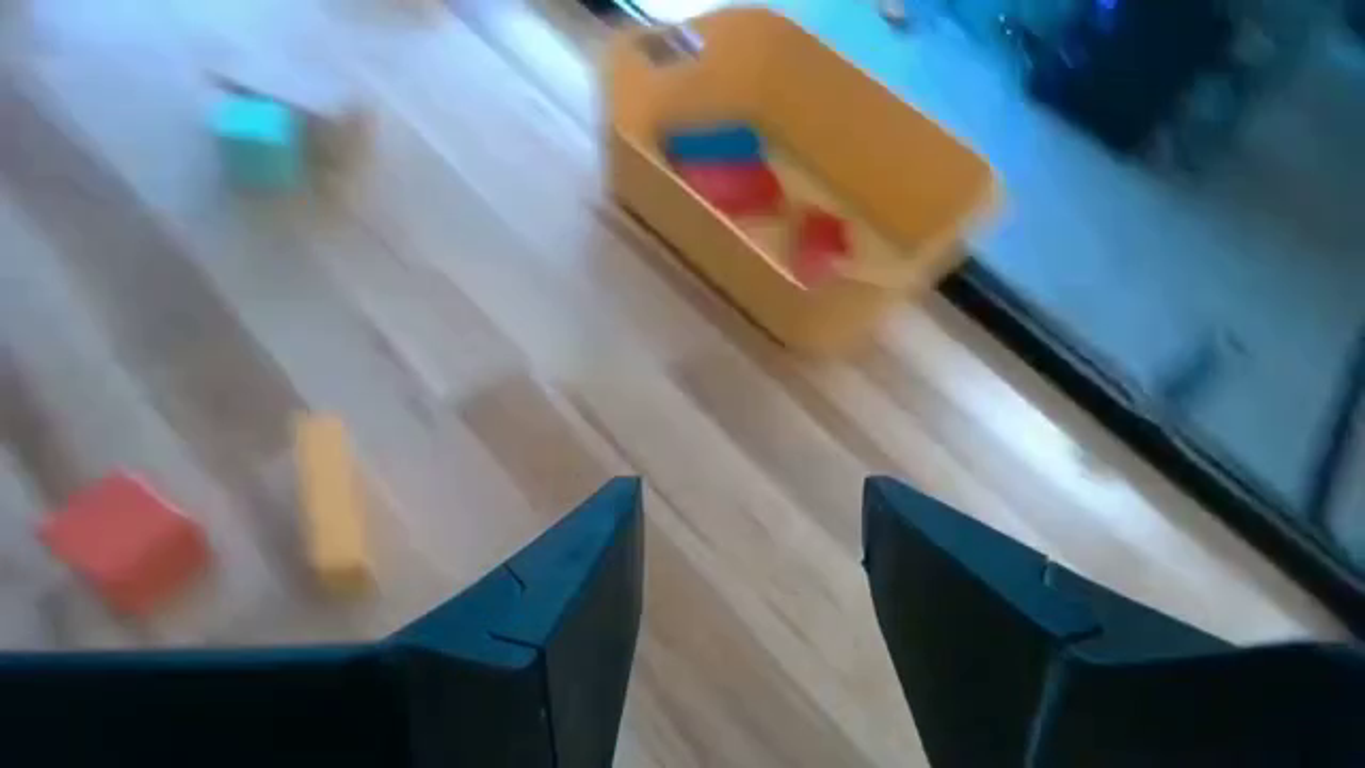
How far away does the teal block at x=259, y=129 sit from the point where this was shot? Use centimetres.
Roughly 32.5 cm
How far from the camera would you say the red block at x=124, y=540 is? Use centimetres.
Roughly 21.5 cm
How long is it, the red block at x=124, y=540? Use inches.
Roughly 1.7 in
